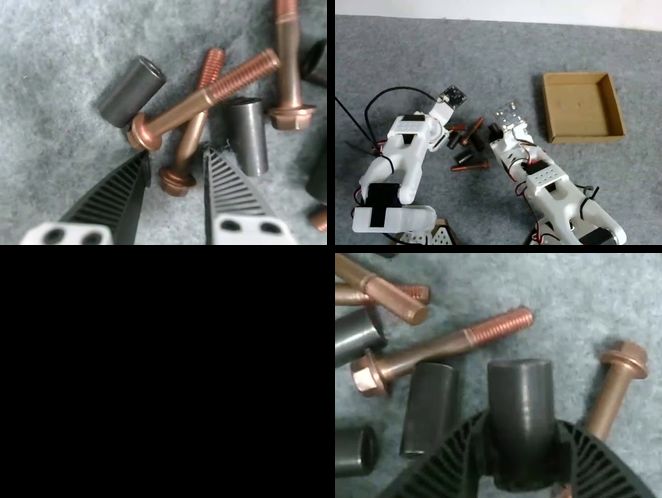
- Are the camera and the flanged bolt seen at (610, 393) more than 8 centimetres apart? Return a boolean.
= true
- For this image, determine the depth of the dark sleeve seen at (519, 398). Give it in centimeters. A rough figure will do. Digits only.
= 12
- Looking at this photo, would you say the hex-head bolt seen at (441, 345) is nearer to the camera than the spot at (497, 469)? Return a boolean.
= false
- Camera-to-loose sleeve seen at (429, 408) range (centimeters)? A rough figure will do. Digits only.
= 15
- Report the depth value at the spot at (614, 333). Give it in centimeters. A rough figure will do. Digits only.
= 17
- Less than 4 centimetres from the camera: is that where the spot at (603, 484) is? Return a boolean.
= false
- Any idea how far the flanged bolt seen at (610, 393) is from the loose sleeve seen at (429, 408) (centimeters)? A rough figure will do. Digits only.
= 7
